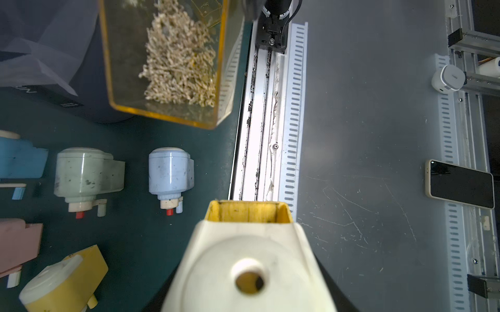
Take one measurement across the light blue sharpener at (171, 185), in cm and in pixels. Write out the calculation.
True size ≈ 9.6 cm
Opposite edges: (171, 147), (171, 215)
Apparent size = 215 - 147 = 68 px
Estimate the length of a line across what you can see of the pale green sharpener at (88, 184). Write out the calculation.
True size ≈ 8.4 cm
Opposite edges: (87, 210), (91, 148)
Apparent size = √((91 - 87)² + (210 - 148)²) = 62 px
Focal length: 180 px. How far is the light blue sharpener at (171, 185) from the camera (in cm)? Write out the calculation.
Depth = focal length × true size / apparent size = 180 × 9.6 / 68 = 25.4 cm
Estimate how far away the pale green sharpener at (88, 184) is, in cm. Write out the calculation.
Depth = focal length × true size / apparent size = 180 × 8.4 / 62 = 24.4 cm
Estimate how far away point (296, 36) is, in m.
0.401
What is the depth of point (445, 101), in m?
0.417
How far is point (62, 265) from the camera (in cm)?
23.3
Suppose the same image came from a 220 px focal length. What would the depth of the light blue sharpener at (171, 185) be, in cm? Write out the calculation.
Depth = focal length × true size / apparent size = 220 × 9.6 / 68 = 31.1 cm
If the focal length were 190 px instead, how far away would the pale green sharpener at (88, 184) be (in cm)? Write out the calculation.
Depth = focal length × true size / apparent size = 190 × 8.4 / 62 = 25.7 cm
